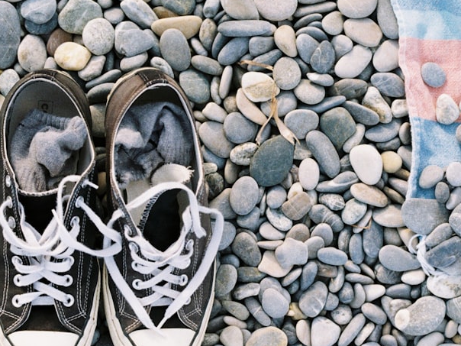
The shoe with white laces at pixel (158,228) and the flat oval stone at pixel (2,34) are 0.241 metres apart.
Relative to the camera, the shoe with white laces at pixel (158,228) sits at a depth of 0.958 metres.
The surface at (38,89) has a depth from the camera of 0.961 metres.
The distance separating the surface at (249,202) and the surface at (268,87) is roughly 0.115 metres.
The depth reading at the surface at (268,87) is 1.008 metres.
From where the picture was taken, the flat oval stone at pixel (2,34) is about 0.980 metres away.
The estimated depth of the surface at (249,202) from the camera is 1.001 metres.
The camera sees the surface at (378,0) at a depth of 1.038 metres.
